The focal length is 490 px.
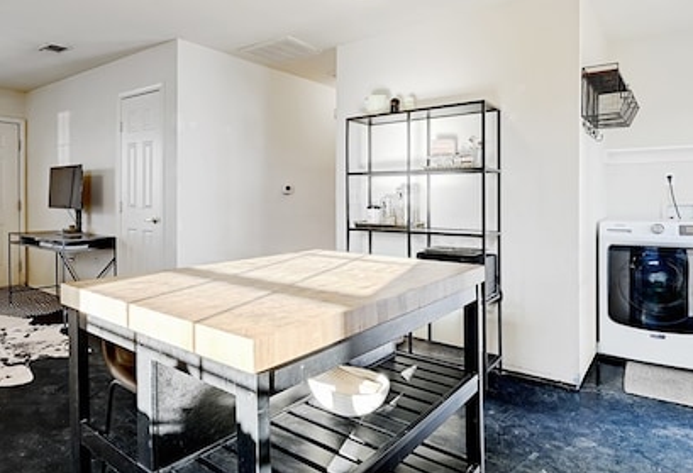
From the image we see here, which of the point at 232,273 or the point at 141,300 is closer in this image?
the point at 141,300

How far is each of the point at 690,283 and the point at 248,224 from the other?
11.1 ft

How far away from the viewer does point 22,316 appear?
426 cm

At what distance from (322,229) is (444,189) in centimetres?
225

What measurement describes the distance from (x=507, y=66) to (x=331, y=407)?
266 centimetres

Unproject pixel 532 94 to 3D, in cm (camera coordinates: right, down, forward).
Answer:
(117, -93, 324)

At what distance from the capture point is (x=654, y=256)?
11.9ft

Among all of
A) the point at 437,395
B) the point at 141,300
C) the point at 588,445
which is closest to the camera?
the point at 141,300

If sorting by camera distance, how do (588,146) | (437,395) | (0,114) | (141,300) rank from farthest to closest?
(0,114) → (588,146) → (437,395) → (141,300)

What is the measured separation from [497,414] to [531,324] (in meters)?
0.76

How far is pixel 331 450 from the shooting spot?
1.60 meters

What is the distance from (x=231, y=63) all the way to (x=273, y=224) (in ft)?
5.39

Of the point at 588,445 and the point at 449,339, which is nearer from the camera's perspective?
the point at 588,445

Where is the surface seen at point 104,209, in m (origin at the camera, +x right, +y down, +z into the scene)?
(-2.51, -0.28, 4.73)

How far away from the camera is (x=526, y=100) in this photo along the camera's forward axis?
3.26 meters

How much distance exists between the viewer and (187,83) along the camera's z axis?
3.96m

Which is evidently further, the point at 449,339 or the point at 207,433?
the point at 449,339

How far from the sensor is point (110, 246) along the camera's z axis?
4610 millimetres

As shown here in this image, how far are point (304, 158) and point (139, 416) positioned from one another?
425 centimetres

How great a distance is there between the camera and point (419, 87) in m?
3.66

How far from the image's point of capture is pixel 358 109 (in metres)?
3.93

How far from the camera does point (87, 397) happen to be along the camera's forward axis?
1.43 metres

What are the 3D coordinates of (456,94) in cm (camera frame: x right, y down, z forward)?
(76, -102, 351)
